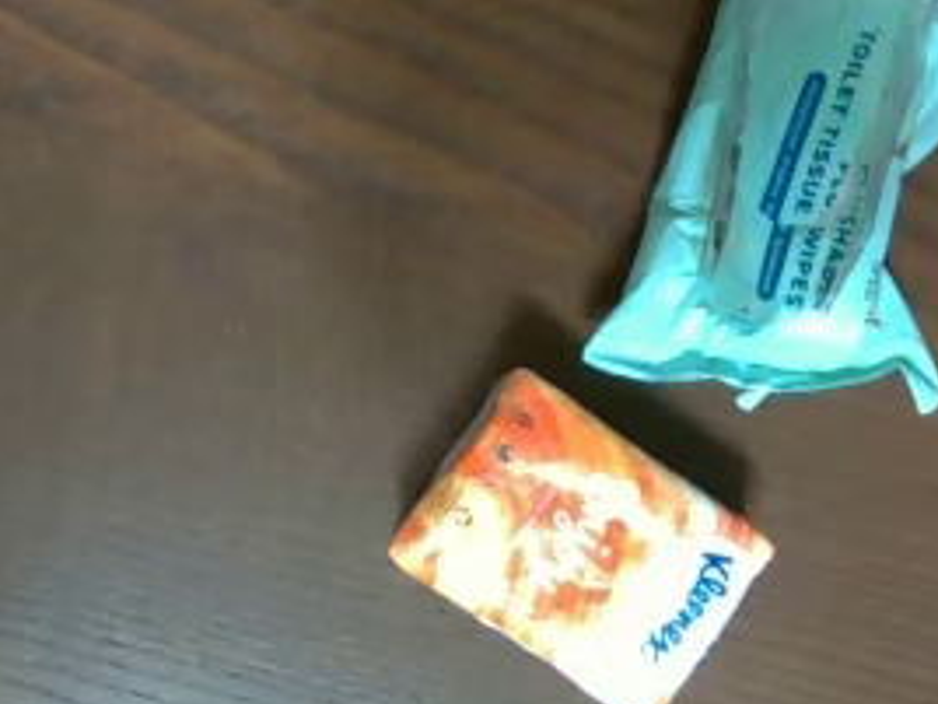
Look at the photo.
To shift a zoomed-in viewing window from the orange pack at pixel (565, 537) over to the teal wipes pack at pixel (894, 8), would the window move right or left?
Right.
To crop away whatever lies beyond the orange pack at pixel (565, 537), on the side opposite the teal wipes pack at pixel (894, 8), which edge of the image would you trim, left or right?
Left.
